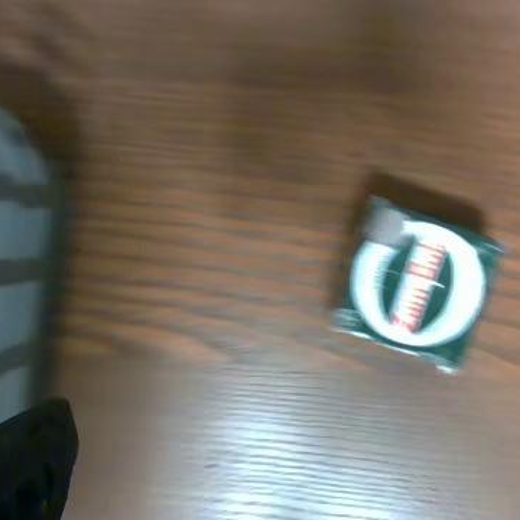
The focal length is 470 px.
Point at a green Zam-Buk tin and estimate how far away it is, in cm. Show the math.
Location: (422, 262)
Edges: (352, 262), (481, 308)
Apparent size = √((481 − 352)² + (308 − 262)²) = 137 px
Real size ≈ 6.2 cm
Distance = focal length × real size / apparent size = 470 × 6.2 / 137 = 21.3 cm
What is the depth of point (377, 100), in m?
0.24
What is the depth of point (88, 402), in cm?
24.3
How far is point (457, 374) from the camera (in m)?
0.24
